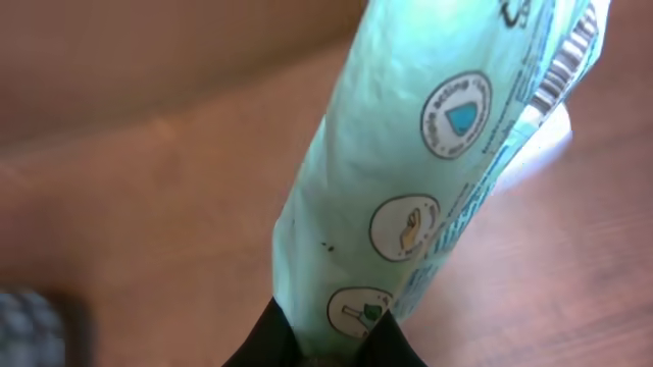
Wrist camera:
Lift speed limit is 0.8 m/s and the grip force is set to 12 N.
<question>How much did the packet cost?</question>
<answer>I can't tell the packet's price from the photo.</answer>
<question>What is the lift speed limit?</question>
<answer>0.8 m/s</answer>
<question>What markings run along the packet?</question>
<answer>It has a row of round icons with dark outlines, along with small print and a barcode.</answer>
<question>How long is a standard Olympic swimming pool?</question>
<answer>An Olympic swimming pool is 50 metres long.</answer>
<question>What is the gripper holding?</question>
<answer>It is holding a pale green packet by its lower end.</answer>
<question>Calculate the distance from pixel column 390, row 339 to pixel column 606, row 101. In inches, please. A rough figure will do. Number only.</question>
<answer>12</answer>
